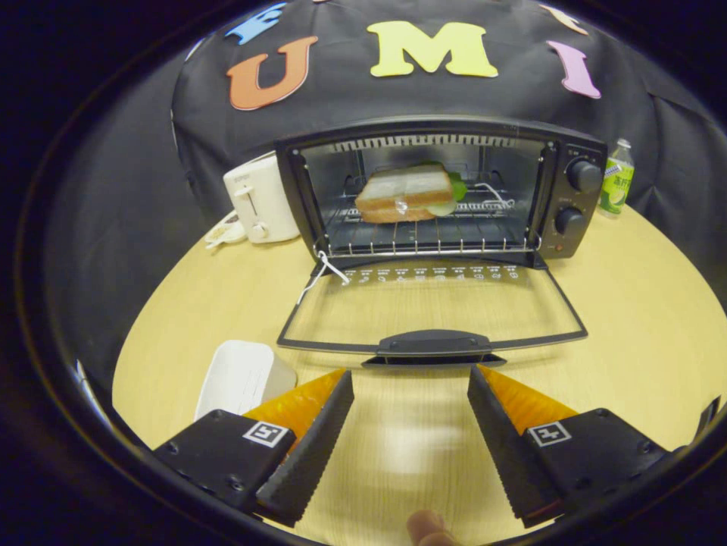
(1) The point at (317,316) further away than the point at (547,133)?
Solution: yes
(2) i need the depth for the point at (459,99)
Solution: about 17.3 inches
(3) The point at (478,285) is how far from the camera?
Solution: about 9.9 inches
(4) Between the point at (478,285) and the point at (458,264), how far is it?
Solution: about 1.8 inches
(5) What's the camera's distance to the point at (257,133)?
Solution: about 22.2 inches
(6) how far apart the point at (330,290) and the point at (547,133)
Solution: about 11.9 inches
(7) How far away from the viewer does the point at (458,264) sit?
Solution: about 11.3 inches
(8) Distance from camera to the point at (330,290): does it exceed 20 inches?
Solution: no
